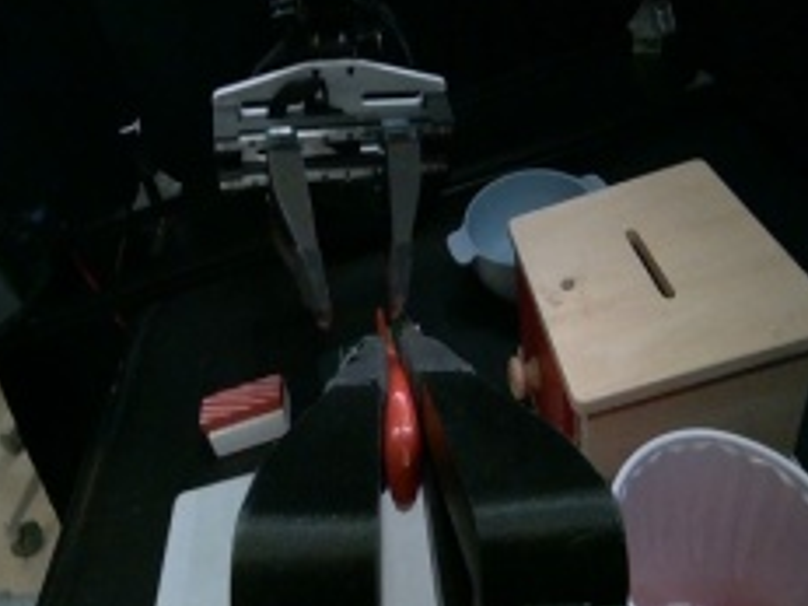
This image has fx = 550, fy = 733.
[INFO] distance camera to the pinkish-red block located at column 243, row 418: 50.6 cm.
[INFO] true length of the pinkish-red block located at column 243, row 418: 8.3 cm.
